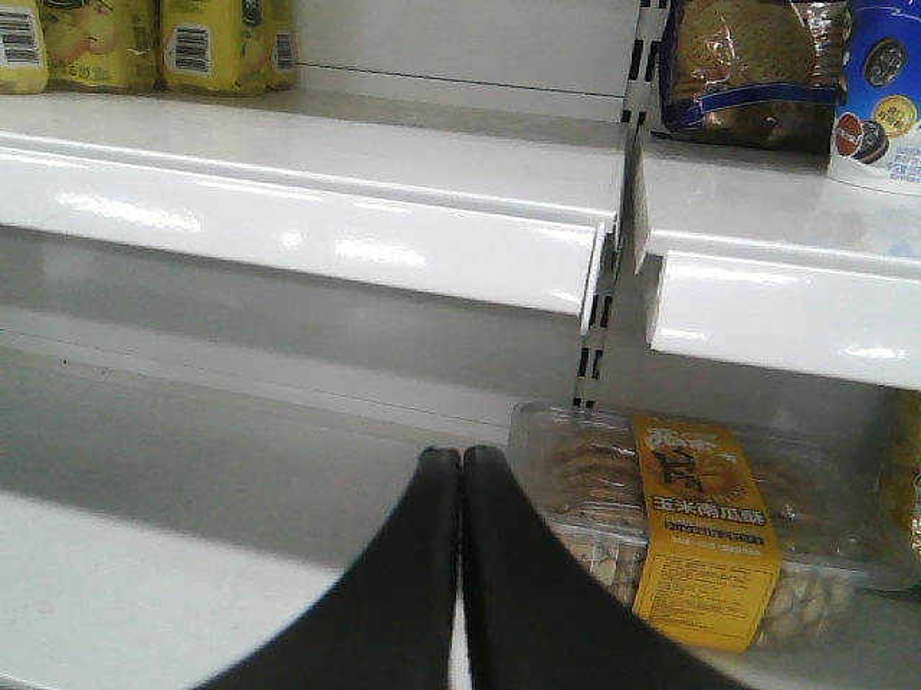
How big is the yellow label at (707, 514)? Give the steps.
Physical size ≈ 15.2 cm
Endpoints: (707, 426), (707, 646)
Apparent size = 646 - 426 = 220 px
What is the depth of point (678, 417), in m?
0.604
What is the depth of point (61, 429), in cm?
64.4
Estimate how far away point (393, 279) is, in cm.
23.8
